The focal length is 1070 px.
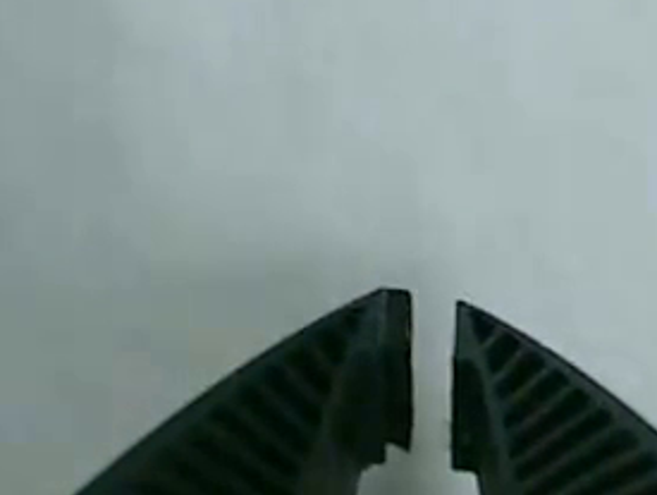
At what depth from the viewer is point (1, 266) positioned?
0.156 meters

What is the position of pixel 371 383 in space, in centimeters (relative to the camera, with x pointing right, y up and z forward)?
(0.5, -1.5, 12.1)

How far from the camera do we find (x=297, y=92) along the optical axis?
0.151m

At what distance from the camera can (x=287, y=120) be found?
0.151 meters

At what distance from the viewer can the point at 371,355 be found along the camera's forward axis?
0.121m

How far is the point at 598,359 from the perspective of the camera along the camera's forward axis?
141 millimetres

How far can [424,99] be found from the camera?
5.81 inches

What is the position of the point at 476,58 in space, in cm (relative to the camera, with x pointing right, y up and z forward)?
(2.0, 2.6, 14.7)

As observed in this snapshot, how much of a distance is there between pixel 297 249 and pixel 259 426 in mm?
45

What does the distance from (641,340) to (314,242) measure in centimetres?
4.6

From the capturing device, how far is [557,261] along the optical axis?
14.3 centimetres

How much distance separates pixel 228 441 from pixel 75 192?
61 mm

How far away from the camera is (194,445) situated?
0.105 m

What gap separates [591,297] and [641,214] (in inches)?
0.52

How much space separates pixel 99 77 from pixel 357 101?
0.119 ft

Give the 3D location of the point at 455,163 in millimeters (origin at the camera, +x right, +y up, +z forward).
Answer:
(17, 11, 146)

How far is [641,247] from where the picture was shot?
0.141 metres

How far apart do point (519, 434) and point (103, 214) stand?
0.073m
